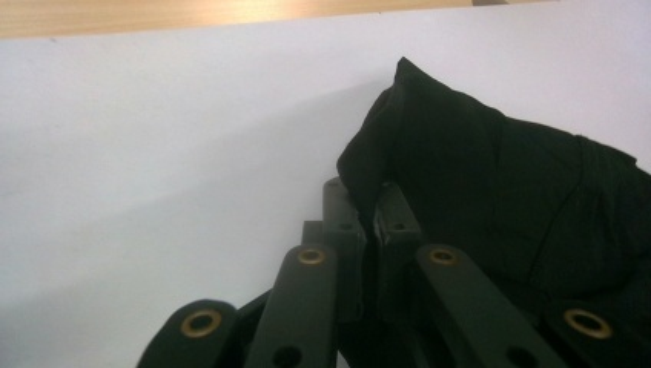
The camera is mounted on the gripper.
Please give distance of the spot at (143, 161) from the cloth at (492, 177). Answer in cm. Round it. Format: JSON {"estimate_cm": 19}
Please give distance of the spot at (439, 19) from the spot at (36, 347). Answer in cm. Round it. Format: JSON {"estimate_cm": 30}
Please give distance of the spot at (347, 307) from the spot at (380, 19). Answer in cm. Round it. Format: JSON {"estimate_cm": 22}
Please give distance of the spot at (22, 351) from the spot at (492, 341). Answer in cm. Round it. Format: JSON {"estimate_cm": 15}
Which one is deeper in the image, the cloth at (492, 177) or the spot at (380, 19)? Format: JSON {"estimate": "spot at (380, 19)"}
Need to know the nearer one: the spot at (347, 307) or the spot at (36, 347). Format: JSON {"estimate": "spot at (347, 307)"}
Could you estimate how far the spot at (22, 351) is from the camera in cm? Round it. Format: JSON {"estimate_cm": 11}
